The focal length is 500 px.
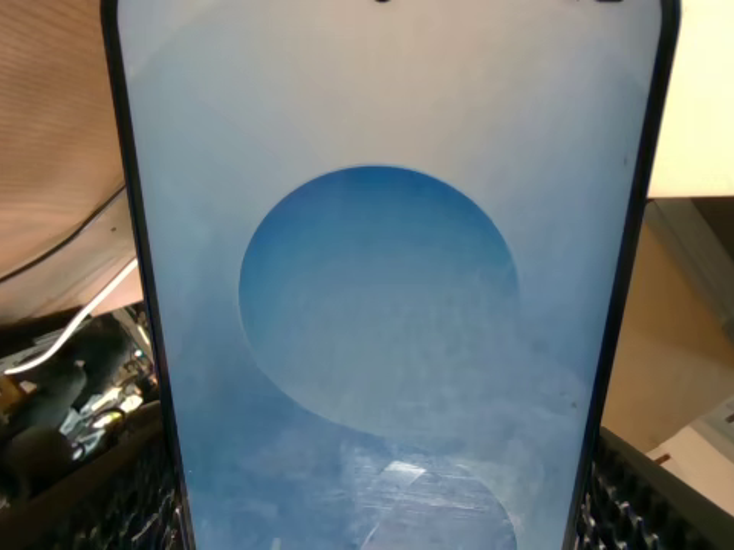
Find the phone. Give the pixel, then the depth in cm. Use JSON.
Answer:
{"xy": [379, 306], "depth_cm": 7.4}

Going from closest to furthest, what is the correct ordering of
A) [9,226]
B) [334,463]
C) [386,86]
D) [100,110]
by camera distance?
[386,86], [334,463], [100,110], [9,226]

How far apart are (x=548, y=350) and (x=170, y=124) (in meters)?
0.06

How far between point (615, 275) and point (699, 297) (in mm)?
974

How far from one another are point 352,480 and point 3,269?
41.8 cm

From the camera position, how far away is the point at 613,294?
0.07 meters

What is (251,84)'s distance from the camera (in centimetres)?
6.4

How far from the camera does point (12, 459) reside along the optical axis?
1.433 ft

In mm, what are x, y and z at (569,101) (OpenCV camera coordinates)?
(26, -23, 63)

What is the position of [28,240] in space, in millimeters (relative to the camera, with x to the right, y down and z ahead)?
(-250, -25, 373)

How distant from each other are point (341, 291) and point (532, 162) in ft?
0.11

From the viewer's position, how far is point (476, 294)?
0.240ft

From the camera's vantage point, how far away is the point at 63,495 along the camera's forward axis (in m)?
0.07

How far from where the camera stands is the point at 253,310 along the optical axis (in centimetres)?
7.5

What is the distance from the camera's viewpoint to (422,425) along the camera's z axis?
8.1 cm

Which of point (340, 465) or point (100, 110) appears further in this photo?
point (100, 110)

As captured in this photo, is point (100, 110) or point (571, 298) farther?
point (100, 110)

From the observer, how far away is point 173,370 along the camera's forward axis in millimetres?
79
